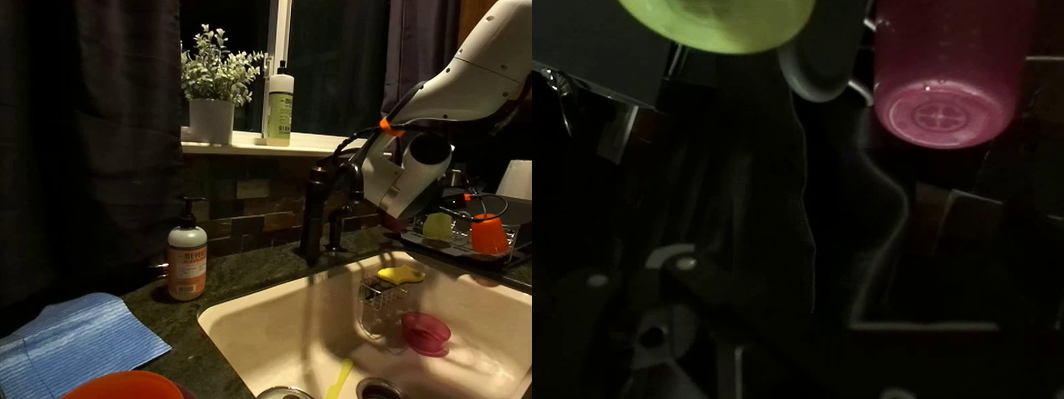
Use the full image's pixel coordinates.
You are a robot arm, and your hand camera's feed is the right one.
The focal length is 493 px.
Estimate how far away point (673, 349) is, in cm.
11.5
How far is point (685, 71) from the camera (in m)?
0.493
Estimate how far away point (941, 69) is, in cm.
19.0
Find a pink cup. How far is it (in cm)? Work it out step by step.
Pixel: (955, 36)
Edge pixels: (874, 23), (1032, 38)
Apparent span = √((1032 - 874)² + (38 - 23)²) = 159 px
Real span ≈ 6.6 cm
Depth = focal length × real span / apparent span = 493 × 6.6 / 159 = 20.5 cm
